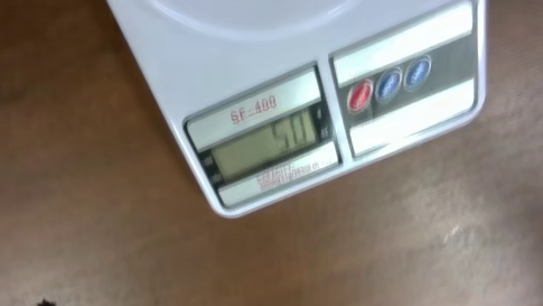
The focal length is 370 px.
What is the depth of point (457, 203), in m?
0.227
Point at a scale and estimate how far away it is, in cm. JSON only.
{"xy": [303, 85], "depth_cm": 16.9}
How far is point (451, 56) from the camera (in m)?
0.171
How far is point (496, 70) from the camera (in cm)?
19.4
